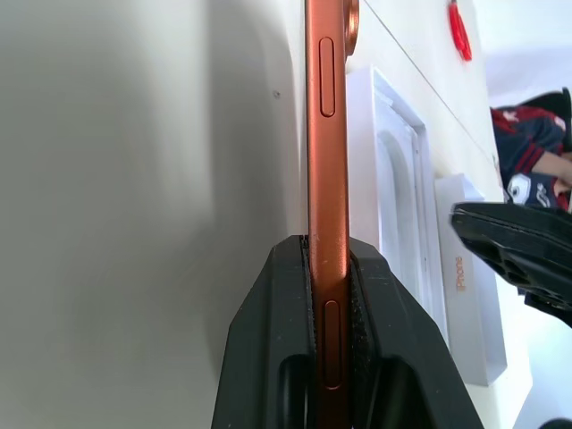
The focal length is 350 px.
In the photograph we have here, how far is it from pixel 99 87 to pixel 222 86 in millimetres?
45

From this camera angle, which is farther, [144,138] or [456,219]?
[456,219]

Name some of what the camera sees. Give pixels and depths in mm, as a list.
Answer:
- phone [326,135]: 80 mm

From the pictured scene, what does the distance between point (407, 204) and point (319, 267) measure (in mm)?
180

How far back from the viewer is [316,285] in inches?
2.88

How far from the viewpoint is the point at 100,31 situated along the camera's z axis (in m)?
0.091

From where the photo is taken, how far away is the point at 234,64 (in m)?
0.130

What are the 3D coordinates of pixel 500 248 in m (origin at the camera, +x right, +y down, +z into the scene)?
(0.084, 0.013, 0.137)

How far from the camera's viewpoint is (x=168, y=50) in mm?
107

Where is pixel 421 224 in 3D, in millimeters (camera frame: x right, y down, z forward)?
(95, 6, 246)

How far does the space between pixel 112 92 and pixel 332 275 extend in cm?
7.3

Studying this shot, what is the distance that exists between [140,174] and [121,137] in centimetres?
1.1

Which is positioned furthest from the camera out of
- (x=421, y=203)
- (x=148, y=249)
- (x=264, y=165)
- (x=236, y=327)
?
(x=421, y=203)

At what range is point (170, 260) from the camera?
0.095m

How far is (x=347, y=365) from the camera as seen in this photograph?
7.1 centimetres

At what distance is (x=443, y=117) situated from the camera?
15.32 inches

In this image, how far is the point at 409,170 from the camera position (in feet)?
0.798

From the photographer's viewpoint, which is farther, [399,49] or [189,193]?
[399,49]
